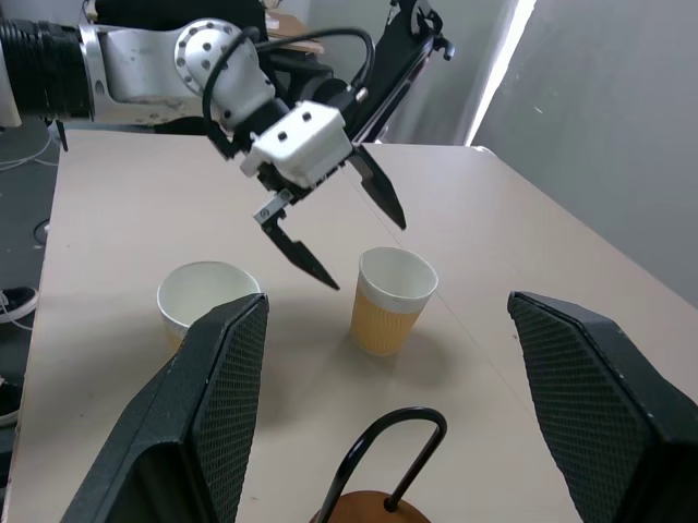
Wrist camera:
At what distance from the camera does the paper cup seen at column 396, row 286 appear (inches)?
The paper cup seen at column 396, row 286 sits about 16.4in away.
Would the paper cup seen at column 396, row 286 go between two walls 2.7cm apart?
No.
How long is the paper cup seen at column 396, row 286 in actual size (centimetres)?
It's 9.9cm long.
